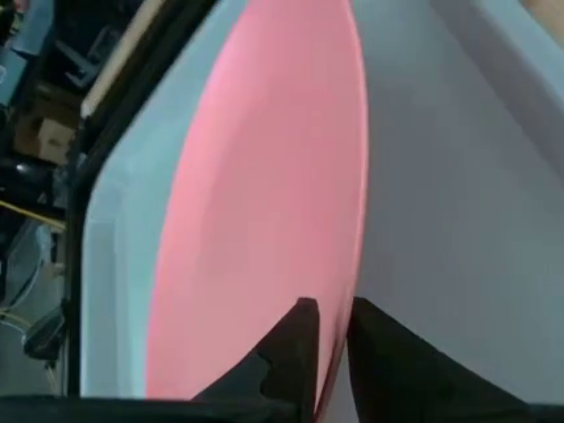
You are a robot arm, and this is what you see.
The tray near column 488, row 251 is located 7.0 centimetres from the end effector's fingertips.
